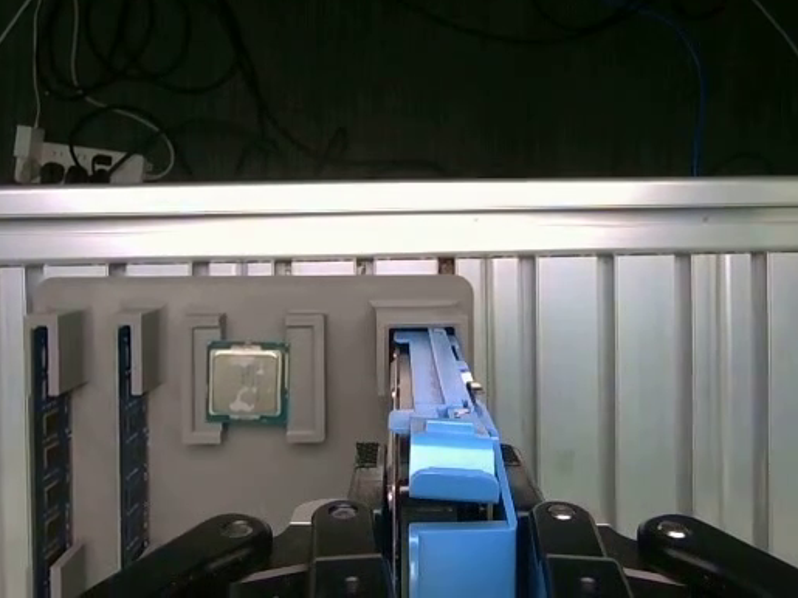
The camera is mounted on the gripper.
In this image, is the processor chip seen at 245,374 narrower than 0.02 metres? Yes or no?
no

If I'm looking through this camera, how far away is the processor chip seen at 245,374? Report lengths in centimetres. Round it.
The range from the camera to the processor chip seen at 245,374 is 28 centimetres.

